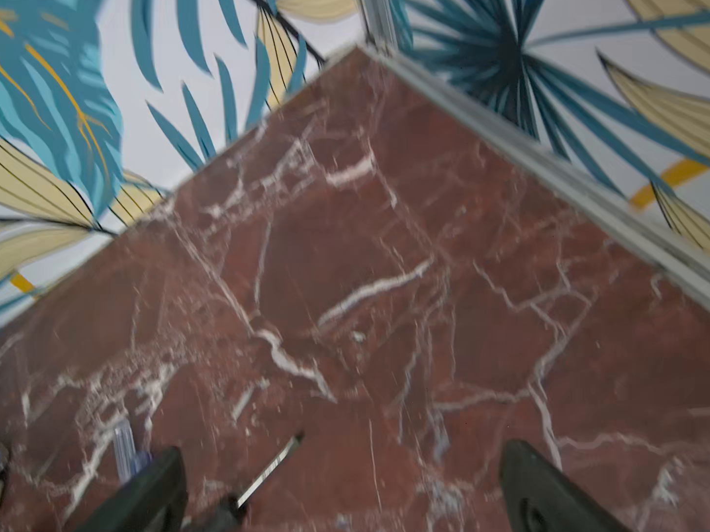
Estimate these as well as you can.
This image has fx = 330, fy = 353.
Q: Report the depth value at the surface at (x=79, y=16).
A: The z-distance from the camera to the surface at (x=79, y=16) is 36.6cm.
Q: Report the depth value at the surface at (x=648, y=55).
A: The z-distance from the camera to the surface at (x=648, y=55) is 24.6cm.
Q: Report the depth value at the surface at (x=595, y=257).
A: The z-distance from the camera to the surface at (x=595, y=257) is 28.5cm.
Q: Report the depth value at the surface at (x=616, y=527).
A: The z-distance from the camera to the surface at (x=616, y=527) is 6.3cm.
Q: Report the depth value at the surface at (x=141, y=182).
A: The z-distance from the camera to the surface at (x=141, y=182) is 50.9cm.
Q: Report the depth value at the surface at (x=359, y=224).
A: The z-distance from the camera to the surface at (x=359, y=224) is 36.5cm.
